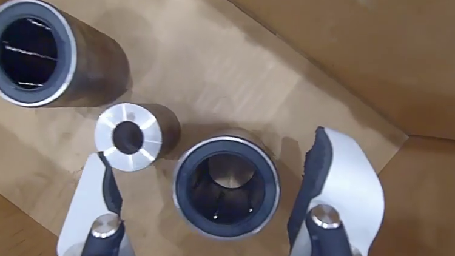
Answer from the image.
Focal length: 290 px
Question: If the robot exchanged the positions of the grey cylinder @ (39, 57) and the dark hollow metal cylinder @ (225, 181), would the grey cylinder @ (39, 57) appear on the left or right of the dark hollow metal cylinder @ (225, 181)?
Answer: right

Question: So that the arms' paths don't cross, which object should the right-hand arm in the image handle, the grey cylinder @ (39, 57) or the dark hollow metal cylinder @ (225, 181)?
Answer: the dark hollow metal cylinder

